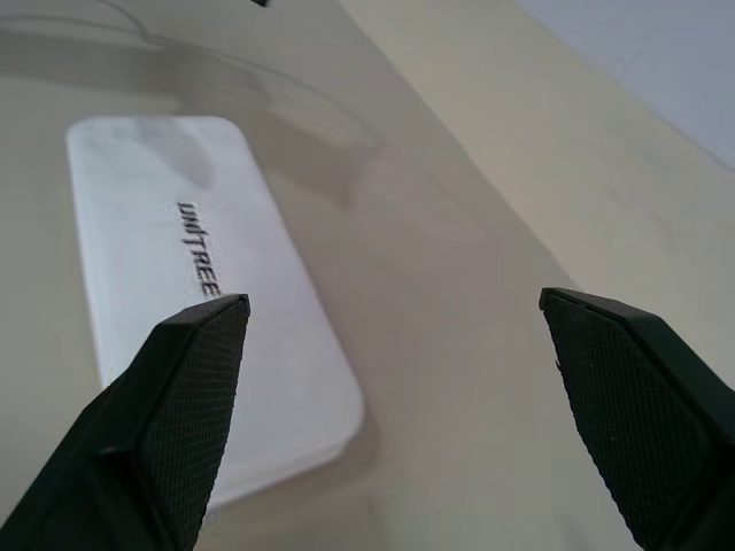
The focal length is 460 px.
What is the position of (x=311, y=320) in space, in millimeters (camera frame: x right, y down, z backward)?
(-22, 20, -204)

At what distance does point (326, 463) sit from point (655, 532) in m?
0.127

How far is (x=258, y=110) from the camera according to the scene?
1.046 ft

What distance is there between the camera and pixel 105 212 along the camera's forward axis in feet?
0.675

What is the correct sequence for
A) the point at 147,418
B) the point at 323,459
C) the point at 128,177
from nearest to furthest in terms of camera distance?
the point at 147,418
the point at 323,459
the point at 128,177

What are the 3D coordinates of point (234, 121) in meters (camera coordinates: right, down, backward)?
(-0.085, -0.104, -0.302)

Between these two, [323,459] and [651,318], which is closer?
[651,318]

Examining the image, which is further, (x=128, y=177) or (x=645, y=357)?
(x=128, y=177)

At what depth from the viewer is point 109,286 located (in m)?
0.183

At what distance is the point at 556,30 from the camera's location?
1.753 ft

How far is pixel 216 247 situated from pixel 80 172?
76 millimetres

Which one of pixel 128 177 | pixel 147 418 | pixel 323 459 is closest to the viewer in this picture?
pixel 147 418

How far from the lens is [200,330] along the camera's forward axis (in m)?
0.075

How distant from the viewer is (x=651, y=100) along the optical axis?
1.627ft

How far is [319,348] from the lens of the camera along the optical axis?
0.196m

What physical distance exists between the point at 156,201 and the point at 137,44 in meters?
0.178

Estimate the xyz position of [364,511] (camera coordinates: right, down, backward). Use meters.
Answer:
(0.001, 0.087, -0.166)

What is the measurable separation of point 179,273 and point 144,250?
19 mm

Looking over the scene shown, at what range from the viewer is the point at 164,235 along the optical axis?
0.210 m

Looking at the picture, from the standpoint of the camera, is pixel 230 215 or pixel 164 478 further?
pixel 230 215

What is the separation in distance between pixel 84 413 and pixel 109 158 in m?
0.208

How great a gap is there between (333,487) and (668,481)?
129mm

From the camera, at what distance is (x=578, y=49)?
52.1cm
